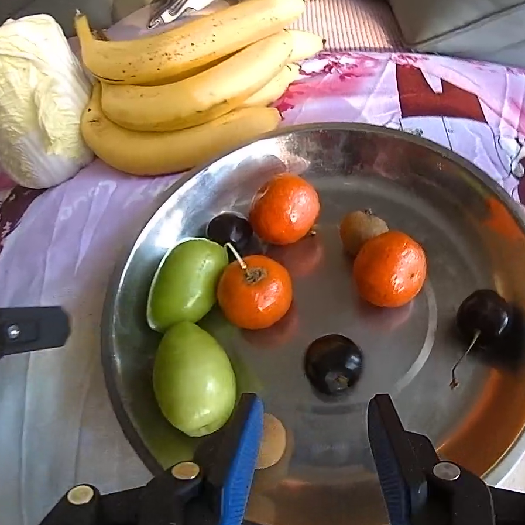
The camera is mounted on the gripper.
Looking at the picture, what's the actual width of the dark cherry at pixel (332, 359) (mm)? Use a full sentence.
For the dark cherry at pixel (332, 359), the width is 26 mm.

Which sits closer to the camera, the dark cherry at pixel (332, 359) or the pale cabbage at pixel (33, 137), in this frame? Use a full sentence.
Comparing how far the dark cherry at pixel (332, 359) and the pale cabbage at pixel (33, 137) are from the camera, the nearer is the dark cherry.

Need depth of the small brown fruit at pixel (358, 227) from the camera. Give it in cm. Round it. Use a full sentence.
The z-distance from the camera to the small brown fruit at pixel (358, 227) is 18 cm.

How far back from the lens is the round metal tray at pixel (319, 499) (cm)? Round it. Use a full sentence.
The depth of the round metal tray at pixel (319, 499) is 14 cm.

